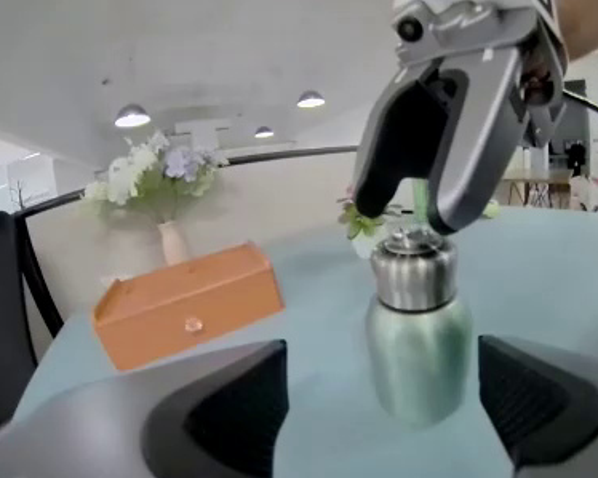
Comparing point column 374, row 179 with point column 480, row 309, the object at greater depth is point column 480, row 309.
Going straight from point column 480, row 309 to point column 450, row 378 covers 16.8 cm.
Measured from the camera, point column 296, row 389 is 21.7 cm away.
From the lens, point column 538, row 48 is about 6.0 cm away.
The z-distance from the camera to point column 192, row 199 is 63.4 cm.
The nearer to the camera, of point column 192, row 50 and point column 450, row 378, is point column 450, row 378.
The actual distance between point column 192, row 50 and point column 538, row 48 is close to 416.1 cm.
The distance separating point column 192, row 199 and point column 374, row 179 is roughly 59.0 cm.
